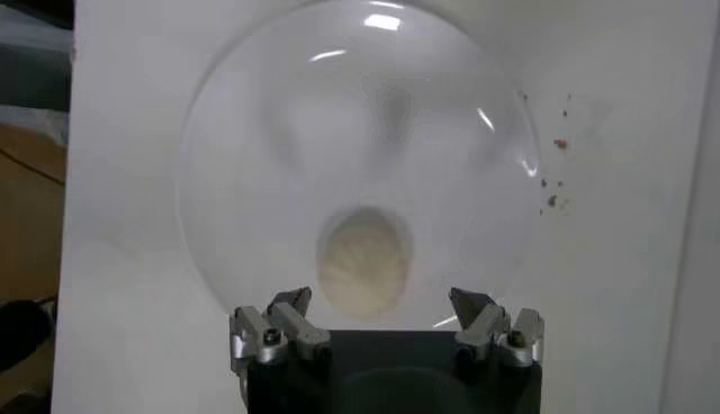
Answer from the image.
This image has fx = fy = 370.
| spatial distance the surface at (387,53) to the surface at (480,96) | 9.4 cm |
| the surface at (480,96) distance from viewpoint | 33.6 cm |
| camera-to-surface at (624,349) distance | 38.8 cm |
| the surface at (667,293) distance from viewpoint | 38.9 cm |
| the surface at (574,152) compared to the surface at (212,122), nearer | the surface at (212,122) |
| est. distance the surface at (574,152) to the surface at (154,27) | 40.3 cm |
